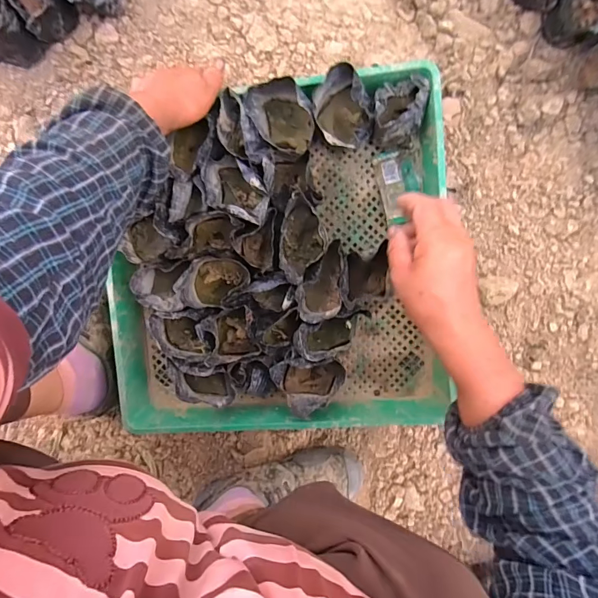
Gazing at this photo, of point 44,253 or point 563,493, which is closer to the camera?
point 44,253

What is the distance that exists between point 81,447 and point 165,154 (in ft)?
1.650

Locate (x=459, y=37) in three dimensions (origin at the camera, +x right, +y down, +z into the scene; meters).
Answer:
(0.216, -0.352, 0.529)

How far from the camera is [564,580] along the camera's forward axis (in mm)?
271

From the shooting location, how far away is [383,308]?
1.689 feet

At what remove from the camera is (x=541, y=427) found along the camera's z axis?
1.019 ft

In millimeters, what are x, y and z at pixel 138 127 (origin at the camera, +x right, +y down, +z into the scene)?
(-137, -146, 335)

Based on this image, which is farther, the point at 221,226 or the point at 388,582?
the point at 221,226

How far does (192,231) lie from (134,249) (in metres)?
0.078

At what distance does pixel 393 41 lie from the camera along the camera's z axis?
0.544 meters

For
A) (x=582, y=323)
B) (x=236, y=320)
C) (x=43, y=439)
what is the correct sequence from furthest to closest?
(x=43, y=439), (x=582, y=323), (x=236, y=320)

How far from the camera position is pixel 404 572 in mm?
254

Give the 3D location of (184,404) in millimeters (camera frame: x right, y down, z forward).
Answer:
(-159, 147, 546)

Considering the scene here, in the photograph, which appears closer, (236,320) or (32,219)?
(32,219)

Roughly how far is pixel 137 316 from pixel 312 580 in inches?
16.10

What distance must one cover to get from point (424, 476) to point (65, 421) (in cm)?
55.5

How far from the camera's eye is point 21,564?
146 mm

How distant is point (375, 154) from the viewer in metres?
0.499

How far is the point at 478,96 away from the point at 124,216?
0.493 meters

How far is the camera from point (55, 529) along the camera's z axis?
0.566 feet

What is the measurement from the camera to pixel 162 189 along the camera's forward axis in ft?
1.606

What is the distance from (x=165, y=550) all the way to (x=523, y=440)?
10.33 inches

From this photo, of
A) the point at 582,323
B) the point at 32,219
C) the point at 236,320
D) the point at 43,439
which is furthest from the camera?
the point at 43,439
